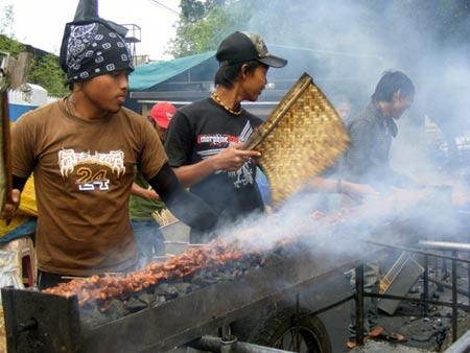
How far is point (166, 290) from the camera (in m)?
2.092
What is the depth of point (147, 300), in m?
1.997
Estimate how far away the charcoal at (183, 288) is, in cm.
216.6
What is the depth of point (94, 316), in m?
1.841
